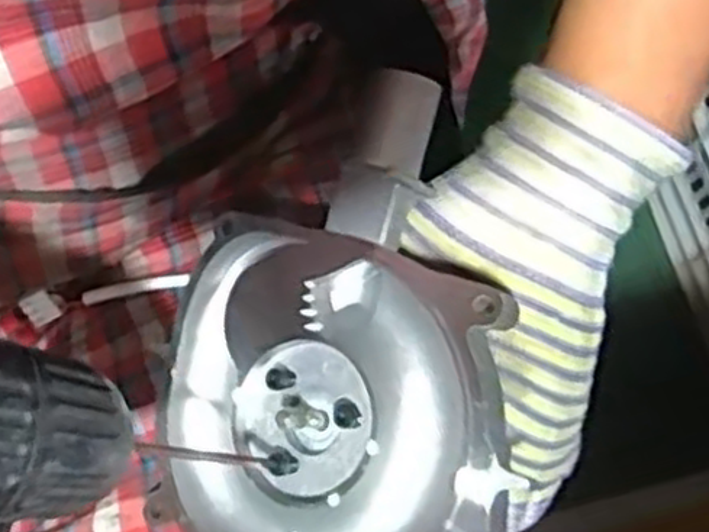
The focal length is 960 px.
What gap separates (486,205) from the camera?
29.6 centimetres

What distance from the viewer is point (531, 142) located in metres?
0.30

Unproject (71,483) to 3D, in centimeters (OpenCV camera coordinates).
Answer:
(-6.3, 4.8, 20.9)

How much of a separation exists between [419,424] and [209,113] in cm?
12.2

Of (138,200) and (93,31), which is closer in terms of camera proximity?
(93,31)

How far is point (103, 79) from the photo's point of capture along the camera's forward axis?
0.751 ft

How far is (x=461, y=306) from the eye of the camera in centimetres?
26.1

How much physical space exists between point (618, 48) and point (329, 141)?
0.11 m

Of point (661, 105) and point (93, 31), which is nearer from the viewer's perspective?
point (93, 31)

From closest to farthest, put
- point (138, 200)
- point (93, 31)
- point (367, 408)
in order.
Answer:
point (93, 31)
point (367, 408)
point (138, 200)

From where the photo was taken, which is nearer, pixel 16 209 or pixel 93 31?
pixel 93 31

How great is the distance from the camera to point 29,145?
29.0 centimetres

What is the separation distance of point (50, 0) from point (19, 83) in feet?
0.09

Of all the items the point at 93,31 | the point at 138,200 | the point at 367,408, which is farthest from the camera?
the point at 138,200

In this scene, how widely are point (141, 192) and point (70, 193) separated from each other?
0.02m

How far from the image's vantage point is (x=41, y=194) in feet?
0.98

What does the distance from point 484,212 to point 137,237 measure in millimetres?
121

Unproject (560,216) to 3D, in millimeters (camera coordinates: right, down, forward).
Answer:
(60, -15, 295)

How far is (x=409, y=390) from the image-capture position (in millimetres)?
276

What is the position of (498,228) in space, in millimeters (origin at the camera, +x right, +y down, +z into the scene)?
(42, -11, 293)

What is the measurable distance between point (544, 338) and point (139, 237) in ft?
0.46

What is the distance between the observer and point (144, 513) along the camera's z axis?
0.30 meters

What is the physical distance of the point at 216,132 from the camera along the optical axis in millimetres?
320
